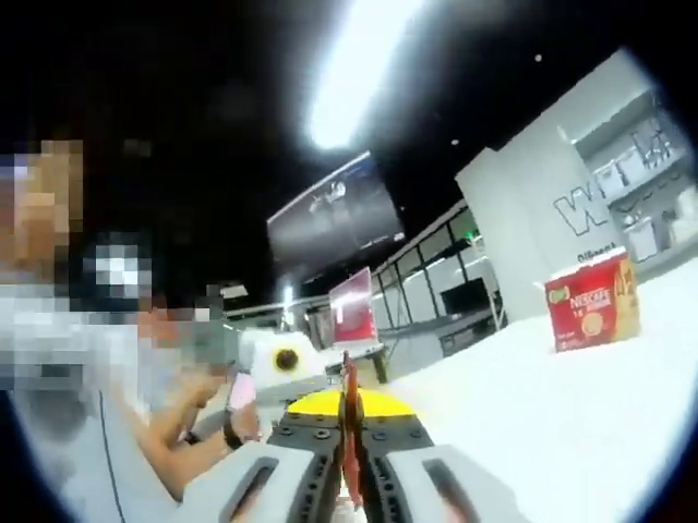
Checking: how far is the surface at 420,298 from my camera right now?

~489.9cm.

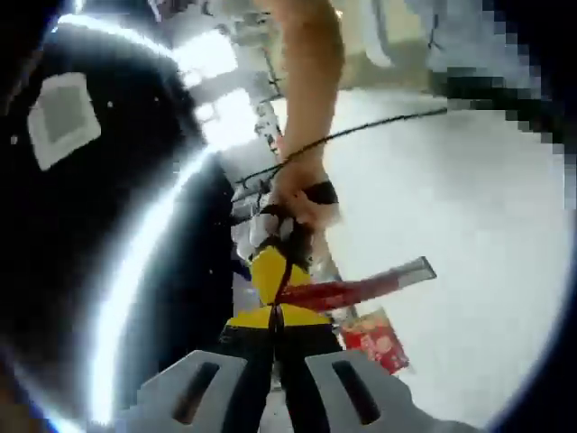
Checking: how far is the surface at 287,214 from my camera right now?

~21.0cm.

